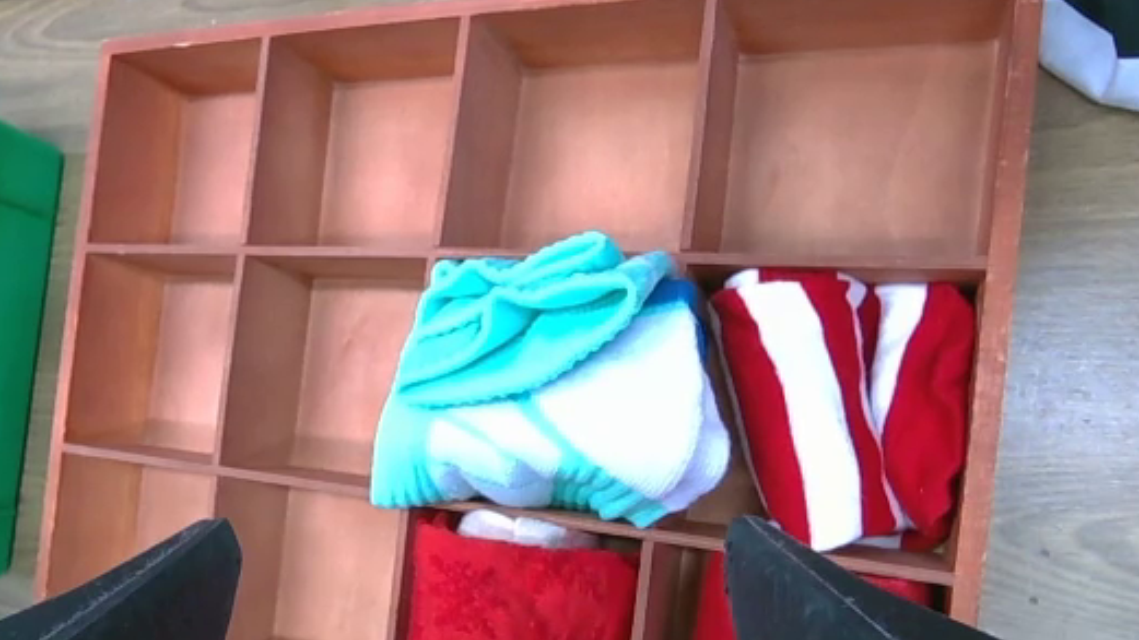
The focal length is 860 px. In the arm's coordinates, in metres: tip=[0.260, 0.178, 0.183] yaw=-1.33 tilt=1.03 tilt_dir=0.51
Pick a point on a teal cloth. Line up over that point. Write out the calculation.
Teal cloth: at (501, 324)
Going straight down, the gripper lands at: (647, 529)
Offset right in the picture ~ -0.030 m
Offset up in the picture ~ 0.058 m
Picture right, in the arm's axes = (cos(yaw), sin(yaw)) = (cos(-1.33), sin(-1.33)) = (0.238, -0.971)
Picture up, in the arm's axes = (-sin(yaw), cos(yaw)) = (0.971, 0.238)
Move = offset right * picture right + offset up * picture up = -0.030 * (0.238, -0.971) + 0.058 * (0.971, 0.238) = (0.049, 0.043) m
Goal = tip + move = (0.260, 0.178) + (0.049, 0.043) = (0.309, 0.221) m
Distance to move = sqrt(0.049**2 + 0.043**2) = 0.065 m
Already lined up (within 0.02 m)? 0.065 >= 0.02, so no
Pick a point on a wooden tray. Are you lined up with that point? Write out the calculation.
Wooden tray: at (818, 114)
Going straight down, the gripper lands at: (647, 529)
Offset right in the picture ~ 0.052 m
Offset up in the picture ~ 0.139 m
Picture right, in the arm's axes = (cos(yaw), sin(yaw)) = (cos(-1.33), sin(-1.33)) = (0.238, -0.971)
Picture up, in the arm's axes = (-sin(yaw), cos(yaw)) = (0.971, 0.238)
Move = offset right * picture right + offset up * picture up = 0.052 * (0.238, -0.971) + 0.139 * (0.971, 0.238) = (0.147, -0.017) m
Goal = tip + move = (0.260, 0.178) + (0.147, -0.017) = (0.407, 0.161) m
Distance to move = sqrt(0.147**2 + (-0.017)**2) = 0.148 m
Lined up (within 0.02 m)? 0.148 >= 0.02, so no
